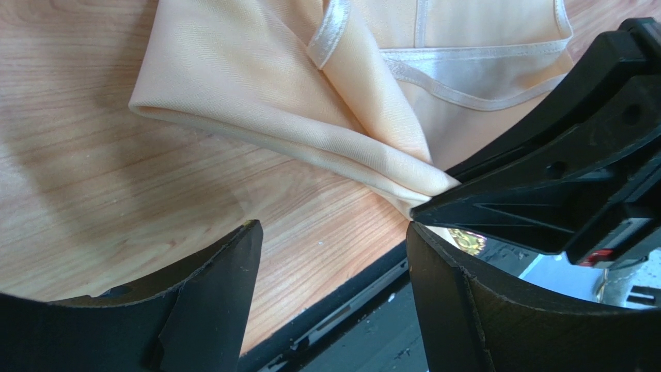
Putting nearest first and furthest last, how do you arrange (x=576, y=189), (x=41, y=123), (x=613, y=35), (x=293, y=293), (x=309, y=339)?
(x=41, y=123) < (x=613, y=35) < (x=576, y=189) < (x=293, y=293) < (x=309, y=339)

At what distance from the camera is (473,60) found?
22.5 centimetres

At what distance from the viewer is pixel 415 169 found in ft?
0.552

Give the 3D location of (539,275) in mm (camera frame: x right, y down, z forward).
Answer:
(266, 112, 432)

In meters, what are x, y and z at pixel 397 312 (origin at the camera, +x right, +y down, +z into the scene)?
(0.048, 0.094, 0.257)

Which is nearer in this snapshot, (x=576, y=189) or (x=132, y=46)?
(x=132, y=46)

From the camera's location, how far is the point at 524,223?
0.604ft

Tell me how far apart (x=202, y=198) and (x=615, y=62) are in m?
0.171

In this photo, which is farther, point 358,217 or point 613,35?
point 358,217

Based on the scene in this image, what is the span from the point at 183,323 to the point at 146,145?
0.256 feet

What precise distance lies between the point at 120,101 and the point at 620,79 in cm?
18.6

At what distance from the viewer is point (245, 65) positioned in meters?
0.137

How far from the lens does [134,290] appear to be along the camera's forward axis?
0.074 metres

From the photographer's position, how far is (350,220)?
200 millimetres

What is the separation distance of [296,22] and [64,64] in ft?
0.284

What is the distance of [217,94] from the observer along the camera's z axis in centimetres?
12.4

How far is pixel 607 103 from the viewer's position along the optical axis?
0.412 ft
